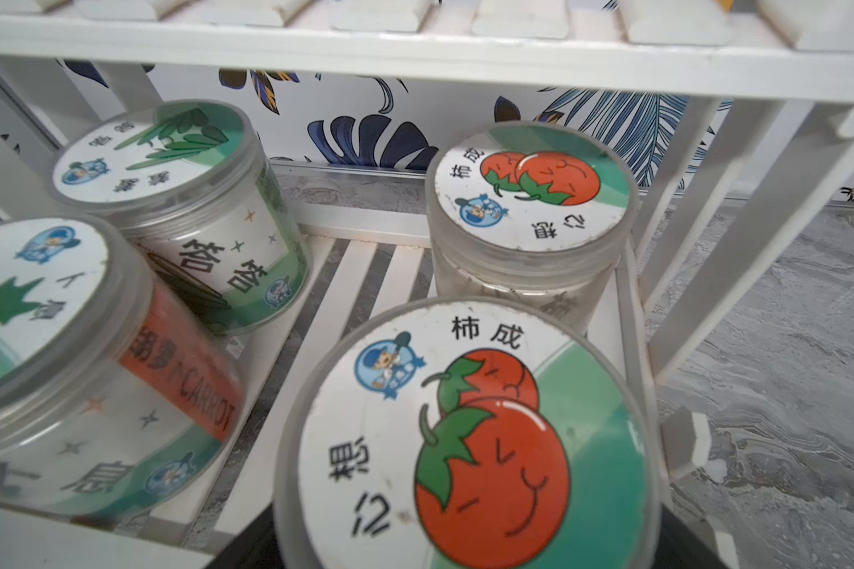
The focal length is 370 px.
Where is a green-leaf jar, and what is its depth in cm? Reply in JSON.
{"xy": [182, 206], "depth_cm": 15.1}
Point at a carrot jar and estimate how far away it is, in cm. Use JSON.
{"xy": [72, 376], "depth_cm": 11.0}
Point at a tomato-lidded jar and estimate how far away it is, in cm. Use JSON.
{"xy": [527, 206], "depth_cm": 13.4}
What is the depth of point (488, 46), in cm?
7.6
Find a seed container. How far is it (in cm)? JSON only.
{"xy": [472, 472], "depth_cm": 6.5}
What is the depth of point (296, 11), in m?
0.09
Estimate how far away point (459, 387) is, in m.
0.07
